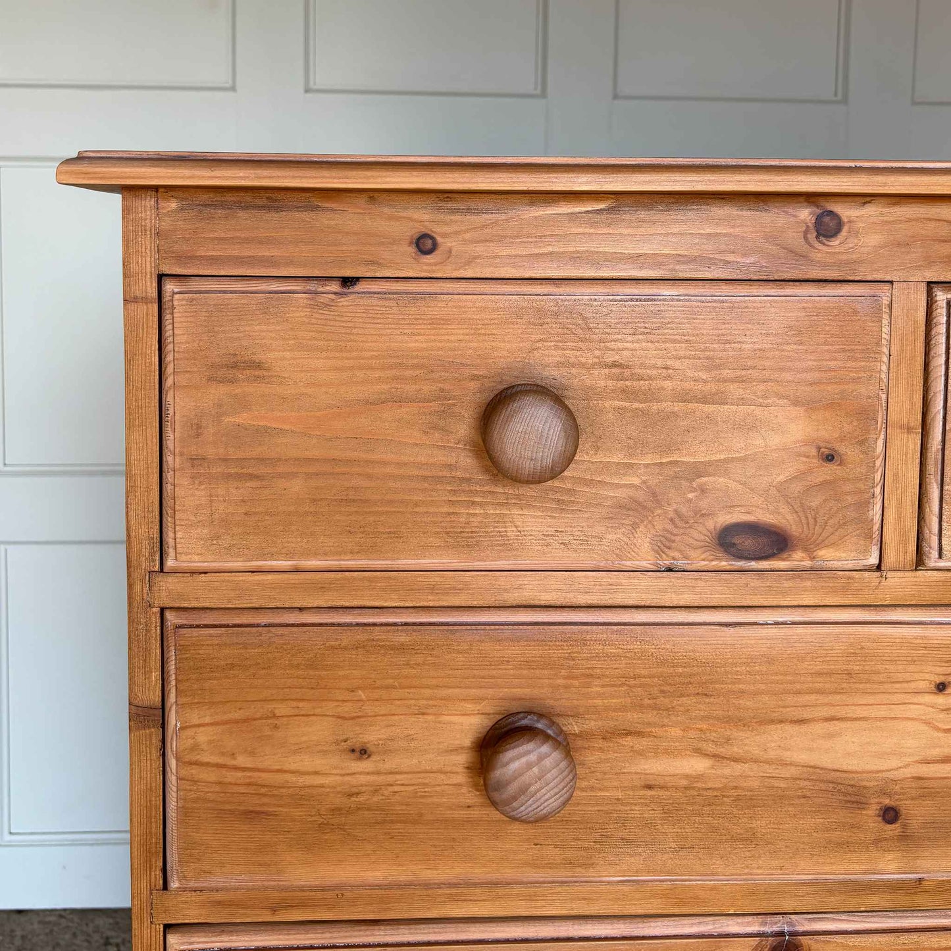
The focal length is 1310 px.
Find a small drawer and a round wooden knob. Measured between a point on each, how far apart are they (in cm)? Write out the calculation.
Small drawer: pixel (522, 426), depth ≈ 66.2 cm
Round wooden knob: pixel (528, 767), depth ≈ 67.2 cm
Gap across the image ≈ 17.4 cm
Depth gap = 67.2 - 66.2 = 1.0 cm
Straight-line distance = √(gap across the image² + depth gap²) = √(17.4² + 1.0²) = 17.4 cm
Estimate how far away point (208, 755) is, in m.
0.70
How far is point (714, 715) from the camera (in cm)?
71.2
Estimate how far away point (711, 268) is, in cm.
69.2
